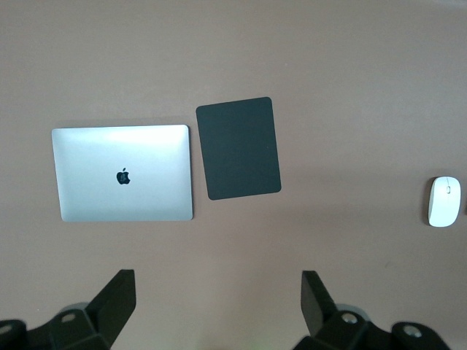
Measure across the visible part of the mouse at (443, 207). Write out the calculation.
Real size ≈ 11.3 cm
Endpoints: (442, 226), (446, 176)
Apparent size = √((446 − 442)² + (226 − 176)²) = 50 px
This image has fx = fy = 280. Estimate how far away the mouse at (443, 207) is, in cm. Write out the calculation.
Depth = focal length × real size / apparent size = 280 × 11.3 / 50 = 63.3 cm
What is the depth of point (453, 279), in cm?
65.5
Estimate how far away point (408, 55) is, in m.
0.587
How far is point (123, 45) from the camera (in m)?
0.596
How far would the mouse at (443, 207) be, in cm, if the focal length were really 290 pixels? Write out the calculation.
Depth = focal length × real size / apparent size = 290 × 11.3 / 50 = 65.5 cm
